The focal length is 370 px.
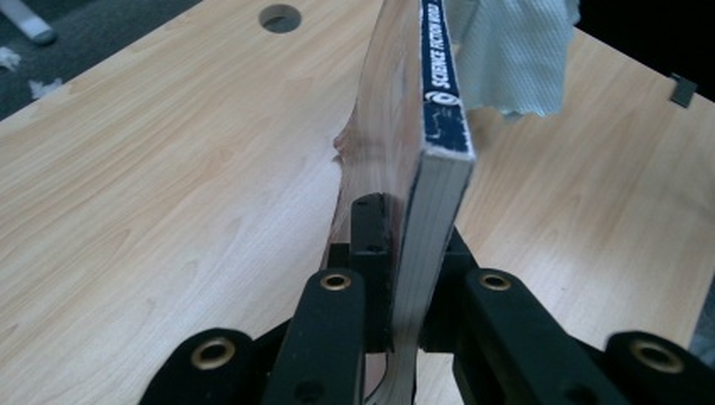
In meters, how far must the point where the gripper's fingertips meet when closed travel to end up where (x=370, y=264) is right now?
0.03

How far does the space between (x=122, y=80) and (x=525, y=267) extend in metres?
0.43

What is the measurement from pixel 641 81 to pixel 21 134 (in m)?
0.67

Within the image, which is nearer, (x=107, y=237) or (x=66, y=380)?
(x=66, y=380)

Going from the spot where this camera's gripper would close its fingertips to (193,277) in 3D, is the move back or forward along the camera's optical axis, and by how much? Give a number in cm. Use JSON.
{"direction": "forward", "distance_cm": 18.3}

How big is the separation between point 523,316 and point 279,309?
253 millimetres

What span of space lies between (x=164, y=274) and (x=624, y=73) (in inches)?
21.39

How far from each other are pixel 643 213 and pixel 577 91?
15.4cm

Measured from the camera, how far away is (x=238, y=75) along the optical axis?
38.8cm

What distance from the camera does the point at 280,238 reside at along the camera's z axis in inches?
12.41

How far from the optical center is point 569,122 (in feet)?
1.30

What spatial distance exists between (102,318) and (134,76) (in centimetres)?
24.3

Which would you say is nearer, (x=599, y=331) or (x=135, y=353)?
(x=135, y=353)

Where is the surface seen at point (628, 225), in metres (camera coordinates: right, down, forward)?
(0.261, 0.022, 0.347)

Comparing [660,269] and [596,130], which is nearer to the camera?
[660,269]

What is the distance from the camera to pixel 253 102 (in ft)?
1.23

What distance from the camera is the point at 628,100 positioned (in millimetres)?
418

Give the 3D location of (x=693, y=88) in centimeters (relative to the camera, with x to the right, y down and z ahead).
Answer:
(40.1, -13.5, 43.1)

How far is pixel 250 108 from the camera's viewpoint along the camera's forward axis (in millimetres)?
370

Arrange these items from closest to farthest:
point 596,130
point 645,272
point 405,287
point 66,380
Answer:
point 405,287 < point 66,380 < point 645,272 < point 596,130

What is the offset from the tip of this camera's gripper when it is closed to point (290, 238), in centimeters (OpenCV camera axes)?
(-6.7, 2.5, 20.3)

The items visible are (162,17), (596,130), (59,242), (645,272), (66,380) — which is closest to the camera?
(66,380)

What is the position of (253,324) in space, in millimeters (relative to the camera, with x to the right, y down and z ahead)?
(-80, 96, 284)

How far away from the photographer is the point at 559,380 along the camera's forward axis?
5.0cm

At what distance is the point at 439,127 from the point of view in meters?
0.06

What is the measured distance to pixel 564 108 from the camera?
0.40 metres

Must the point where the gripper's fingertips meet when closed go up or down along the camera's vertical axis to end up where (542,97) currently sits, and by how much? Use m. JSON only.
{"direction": "up", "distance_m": 0.093}
